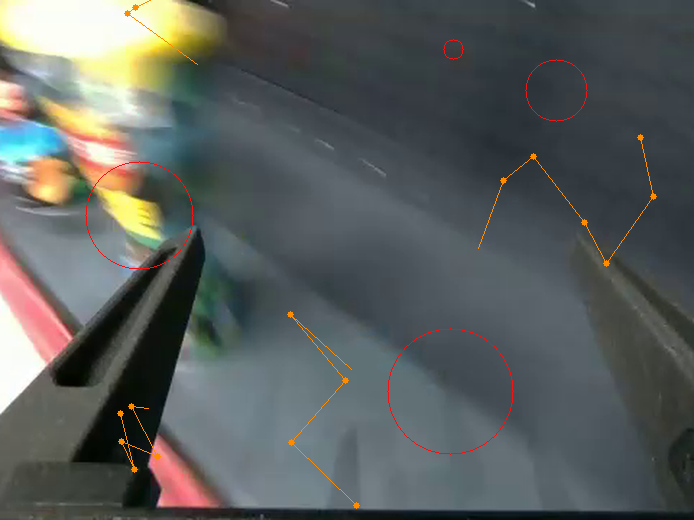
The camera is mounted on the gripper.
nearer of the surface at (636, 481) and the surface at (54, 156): the surface at (636, 481)
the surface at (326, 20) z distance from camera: 44.8 cm
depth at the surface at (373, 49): 43.6 cm
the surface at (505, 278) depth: 42.5 cm
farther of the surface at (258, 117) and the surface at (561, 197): the surface at (258, 117)
